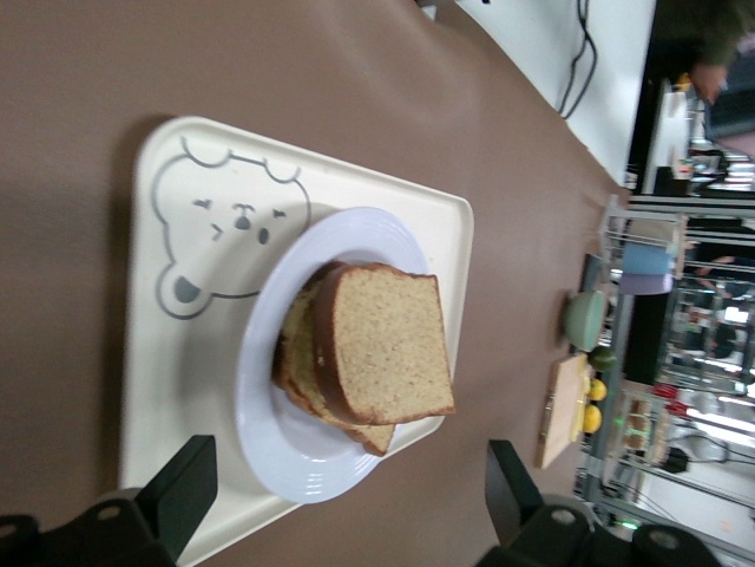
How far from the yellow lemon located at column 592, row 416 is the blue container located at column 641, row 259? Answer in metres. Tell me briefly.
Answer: Around 0.436 meters, point to point.
